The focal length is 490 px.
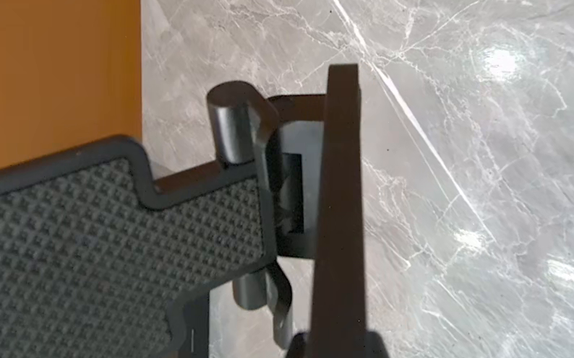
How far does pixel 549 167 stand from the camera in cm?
25.9

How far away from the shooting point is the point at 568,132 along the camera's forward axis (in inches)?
9.75

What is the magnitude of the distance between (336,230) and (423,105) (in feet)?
0.843

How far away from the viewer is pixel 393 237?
0.355m

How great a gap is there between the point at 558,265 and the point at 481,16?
139 mm

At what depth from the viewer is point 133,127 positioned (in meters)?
0.713

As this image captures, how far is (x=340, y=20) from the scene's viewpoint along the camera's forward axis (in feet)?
1.189

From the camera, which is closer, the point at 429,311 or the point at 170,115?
the point at 429,311

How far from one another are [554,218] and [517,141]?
43mm

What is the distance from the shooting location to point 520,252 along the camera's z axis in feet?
0.925

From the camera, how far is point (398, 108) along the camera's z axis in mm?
333

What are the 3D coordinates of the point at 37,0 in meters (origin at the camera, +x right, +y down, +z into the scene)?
(-0.307, -0.211, 0.611)

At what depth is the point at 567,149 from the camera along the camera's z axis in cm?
25.0

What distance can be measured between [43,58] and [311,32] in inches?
15.91

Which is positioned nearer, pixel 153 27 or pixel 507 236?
pixel 507 236

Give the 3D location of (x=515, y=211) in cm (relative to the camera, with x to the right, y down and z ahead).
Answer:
(13.4, 1.6, 27.9)

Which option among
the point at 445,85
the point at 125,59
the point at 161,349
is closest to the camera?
the point at 161,349

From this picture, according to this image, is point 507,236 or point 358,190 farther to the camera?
point 507,236

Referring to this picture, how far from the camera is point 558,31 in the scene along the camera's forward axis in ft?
0.791

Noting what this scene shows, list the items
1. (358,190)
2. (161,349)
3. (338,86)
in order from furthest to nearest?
1. (161,349)
2. (338,86)
3. (358,190)

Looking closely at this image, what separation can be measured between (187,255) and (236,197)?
0.70 inches

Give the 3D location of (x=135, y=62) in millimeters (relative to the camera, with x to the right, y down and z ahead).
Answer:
(-211, -157, 693)

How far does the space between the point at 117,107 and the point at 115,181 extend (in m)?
0.612
